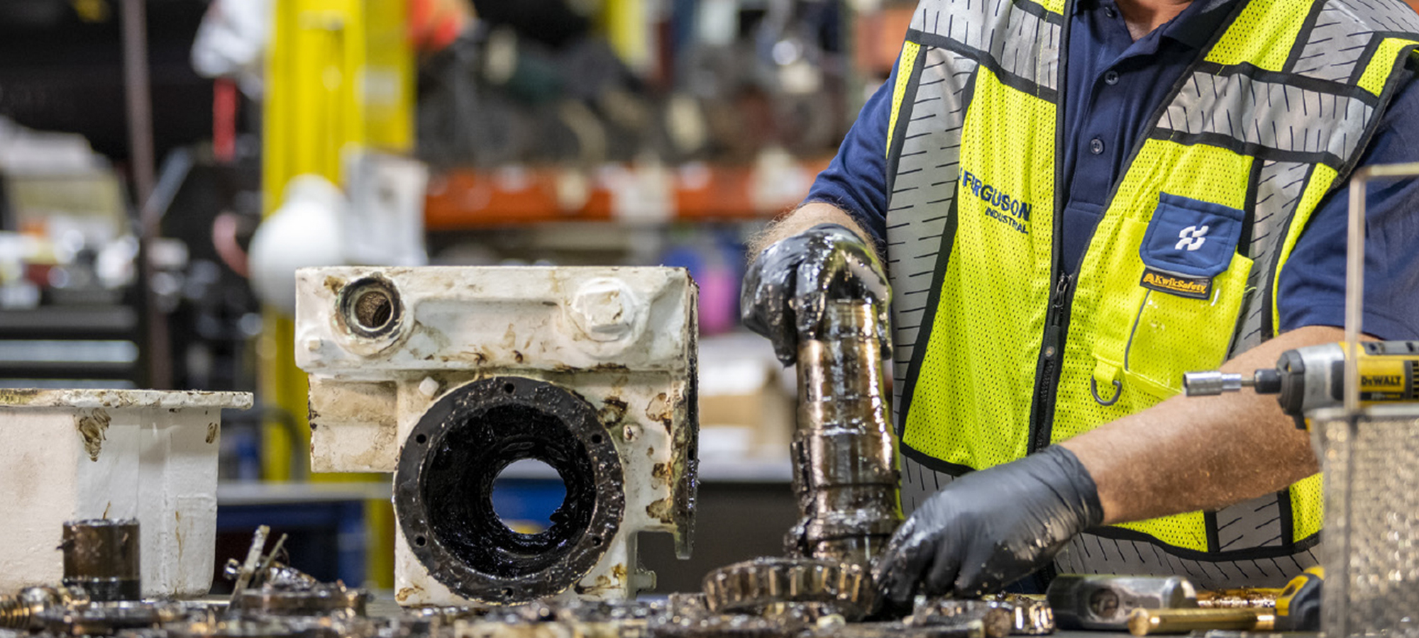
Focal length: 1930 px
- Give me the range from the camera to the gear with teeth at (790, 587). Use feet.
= 5
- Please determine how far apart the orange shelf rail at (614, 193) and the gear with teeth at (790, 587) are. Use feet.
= 9
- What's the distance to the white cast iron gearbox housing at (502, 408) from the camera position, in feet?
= 6
